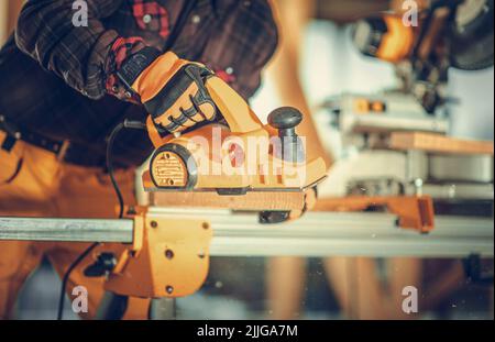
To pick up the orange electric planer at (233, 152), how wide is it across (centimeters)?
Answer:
17.8 cm
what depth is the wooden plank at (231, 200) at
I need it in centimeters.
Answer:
150.0 cm
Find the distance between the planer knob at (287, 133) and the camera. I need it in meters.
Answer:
1.352 m
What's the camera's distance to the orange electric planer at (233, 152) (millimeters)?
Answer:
1355 mm
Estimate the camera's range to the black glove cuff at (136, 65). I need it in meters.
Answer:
1.387 m
